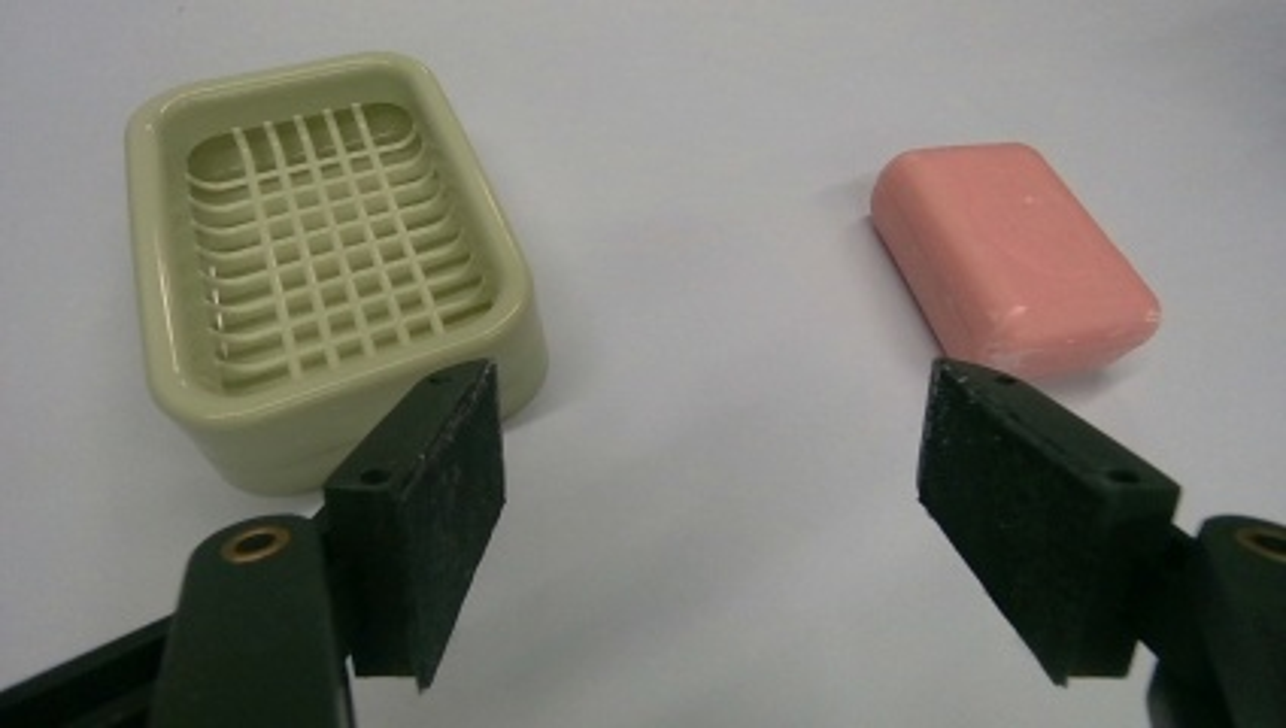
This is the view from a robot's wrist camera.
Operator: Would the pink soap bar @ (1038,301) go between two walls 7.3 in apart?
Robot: yes
